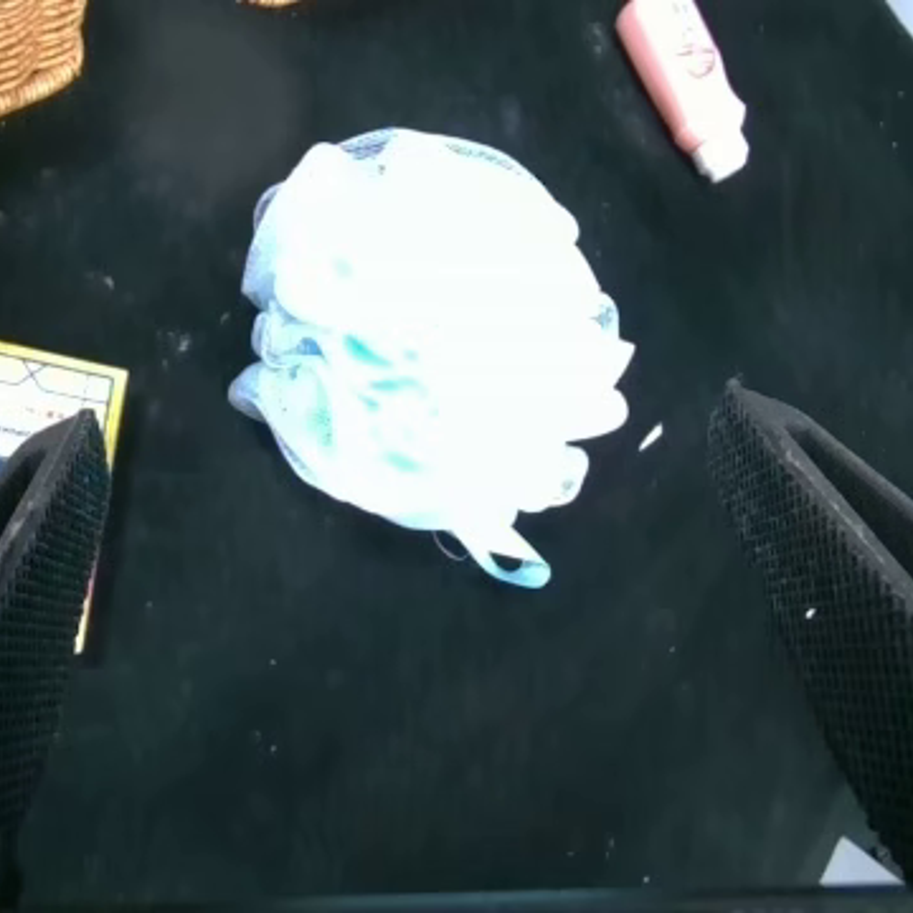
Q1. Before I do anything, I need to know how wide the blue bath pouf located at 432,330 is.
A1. 14.9 cm

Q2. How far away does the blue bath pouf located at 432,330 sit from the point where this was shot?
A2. 25.5 cm

